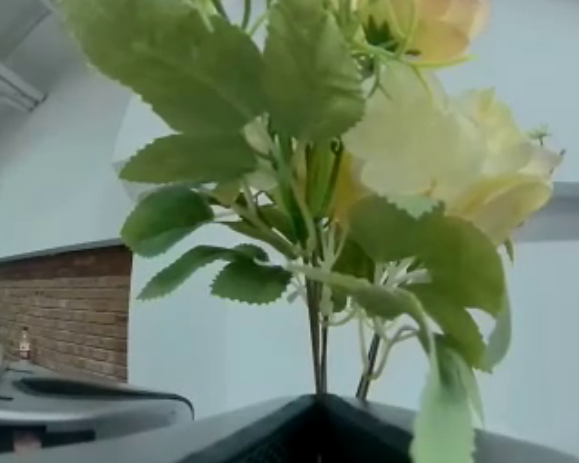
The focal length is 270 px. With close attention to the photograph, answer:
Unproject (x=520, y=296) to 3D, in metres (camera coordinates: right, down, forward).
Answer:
(0.443, 0.117, 0.411)

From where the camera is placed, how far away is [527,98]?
0.354 metres

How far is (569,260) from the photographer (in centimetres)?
36.7

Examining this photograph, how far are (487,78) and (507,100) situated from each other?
64 mm

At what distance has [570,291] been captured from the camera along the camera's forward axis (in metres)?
0.351

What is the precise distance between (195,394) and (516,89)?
3.095 ft

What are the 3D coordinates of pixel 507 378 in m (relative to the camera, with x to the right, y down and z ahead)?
(0.414, 0.275, 0.381)

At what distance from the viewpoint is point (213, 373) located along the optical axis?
581 mm

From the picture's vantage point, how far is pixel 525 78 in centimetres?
36.0

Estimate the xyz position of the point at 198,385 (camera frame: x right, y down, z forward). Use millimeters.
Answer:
(-230, 369, 598)

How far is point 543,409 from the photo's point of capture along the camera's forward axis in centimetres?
31.8

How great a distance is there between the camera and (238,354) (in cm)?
56.2

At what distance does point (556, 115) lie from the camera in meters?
0.320

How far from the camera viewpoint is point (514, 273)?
42.9 cm

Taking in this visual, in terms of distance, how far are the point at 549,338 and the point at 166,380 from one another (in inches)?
36.42
